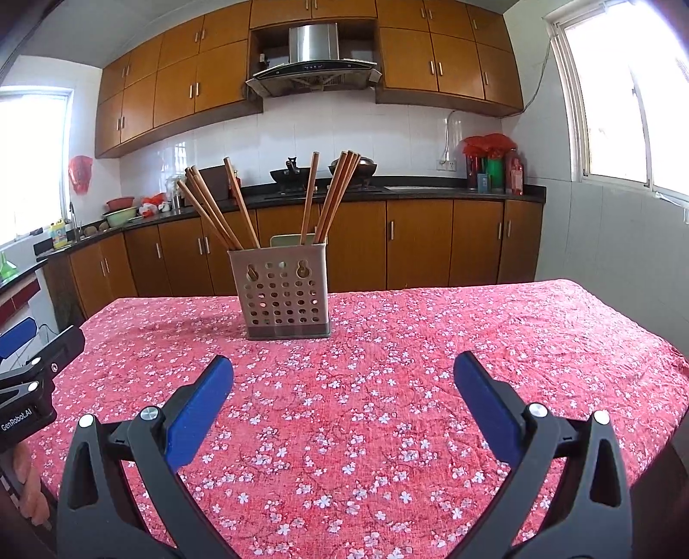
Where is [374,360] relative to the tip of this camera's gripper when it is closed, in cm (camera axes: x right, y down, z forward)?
(3.7, 6.5, 19.3)

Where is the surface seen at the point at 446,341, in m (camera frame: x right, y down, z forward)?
(0.146, 0.088, 0.351)

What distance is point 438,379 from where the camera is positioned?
0.920 feet

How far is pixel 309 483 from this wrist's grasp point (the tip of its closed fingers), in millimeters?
137

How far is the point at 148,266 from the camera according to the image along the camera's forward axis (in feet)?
5.050

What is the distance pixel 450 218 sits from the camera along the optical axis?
57.31 inches

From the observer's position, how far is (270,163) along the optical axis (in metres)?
1.842

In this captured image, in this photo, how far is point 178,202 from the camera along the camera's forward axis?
6.012 feet

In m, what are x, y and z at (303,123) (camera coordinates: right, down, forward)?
(-0.302, -1.177, 1.740)

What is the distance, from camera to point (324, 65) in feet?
4.007

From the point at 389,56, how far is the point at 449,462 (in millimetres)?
1946

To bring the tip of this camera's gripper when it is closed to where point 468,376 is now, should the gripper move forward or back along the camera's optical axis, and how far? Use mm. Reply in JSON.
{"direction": "back", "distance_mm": 33}

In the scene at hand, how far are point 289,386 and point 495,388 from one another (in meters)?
0.247

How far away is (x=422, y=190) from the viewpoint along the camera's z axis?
1.535 metres

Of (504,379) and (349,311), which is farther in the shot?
(349,311)

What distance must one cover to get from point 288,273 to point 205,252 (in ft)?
4.676

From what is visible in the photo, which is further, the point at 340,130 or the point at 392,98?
the point at 340,130

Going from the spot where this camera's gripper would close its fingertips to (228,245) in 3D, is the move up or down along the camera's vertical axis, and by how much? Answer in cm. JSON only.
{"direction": "up", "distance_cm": 8.1}

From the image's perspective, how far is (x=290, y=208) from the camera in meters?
1.433

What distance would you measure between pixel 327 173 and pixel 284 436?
1.912 meters

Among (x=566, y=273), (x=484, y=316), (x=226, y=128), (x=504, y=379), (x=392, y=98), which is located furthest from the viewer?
(x=226, y=128)

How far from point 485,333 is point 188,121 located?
2174 mm

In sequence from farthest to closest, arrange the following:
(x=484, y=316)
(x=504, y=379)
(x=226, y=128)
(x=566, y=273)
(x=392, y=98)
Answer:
(x=226, y=128)
(x=392, y=98)
(x=566, y=273)
(x=484, y=316)
(x=504, y=379)

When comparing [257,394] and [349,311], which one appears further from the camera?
[349,311]

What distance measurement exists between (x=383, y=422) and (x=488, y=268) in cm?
163.7

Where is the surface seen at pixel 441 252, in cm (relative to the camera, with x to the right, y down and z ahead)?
(59.1, -16.6, 153.2)

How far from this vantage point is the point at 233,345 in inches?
14.02
